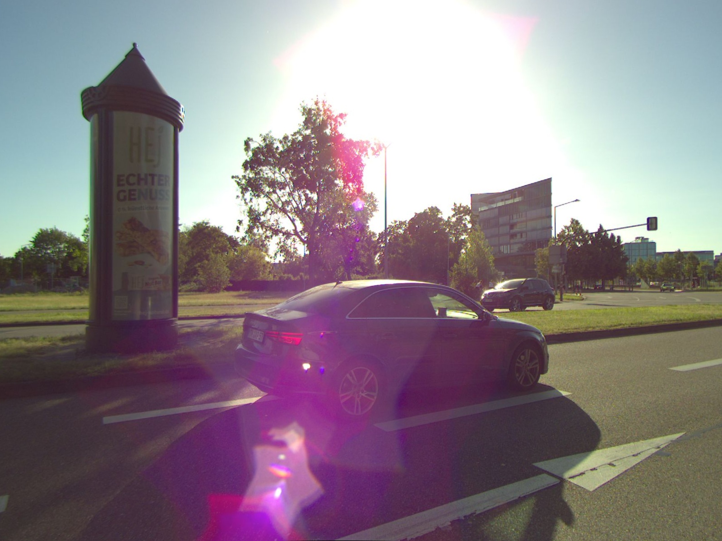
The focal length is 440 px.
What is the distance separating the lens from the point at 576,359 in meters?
7.83

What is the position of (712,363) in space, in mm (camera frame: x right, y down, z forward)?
(5980, 1524, 7806)

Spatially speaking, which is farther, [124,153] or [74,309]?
[74,309]

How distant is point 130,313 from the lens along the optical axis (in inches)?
290

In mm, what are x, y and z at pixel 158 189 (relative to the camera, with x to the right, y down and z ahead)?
(-3586, -1374, 7729)

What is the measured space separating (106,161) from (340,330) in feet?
18.2

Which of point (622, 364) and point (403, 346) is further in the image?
point (622, 364)

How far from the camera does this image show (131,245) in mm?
7365

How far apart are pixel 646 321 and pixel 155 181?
44.0 feet

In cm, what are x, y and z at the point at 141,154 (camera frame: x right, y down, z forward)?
(-376, -191, 748)

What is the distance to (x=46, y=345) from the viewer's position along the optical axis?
26.0 ft

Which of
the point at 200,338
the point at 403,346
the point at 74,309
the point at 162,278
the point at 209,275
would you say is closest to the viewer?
the point at 200,338

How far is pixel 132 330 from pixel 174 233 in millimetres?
1876

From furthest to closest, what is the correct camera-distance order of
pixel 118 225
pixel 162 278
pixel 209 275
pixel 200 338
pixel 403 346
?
pixel 209 275 → pixel 162 278 → pixel 118 225 → pixel 403 346 → pixel 200 338

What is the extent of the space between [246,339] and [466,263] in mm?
39841

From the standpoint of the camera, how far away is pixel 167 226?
7.99 metres

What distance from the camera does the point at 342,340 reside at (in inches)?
174

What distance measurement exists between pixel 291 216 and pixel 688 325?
17386 millimetres

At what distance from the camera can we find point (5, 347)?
6.91 meters

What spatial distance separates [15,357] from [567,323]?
466 inches

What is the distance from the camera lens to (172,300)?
8103 mm

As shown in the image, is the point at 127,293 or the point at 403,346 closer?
the point at 403,346

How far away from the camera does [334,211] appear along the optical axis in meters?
26.6
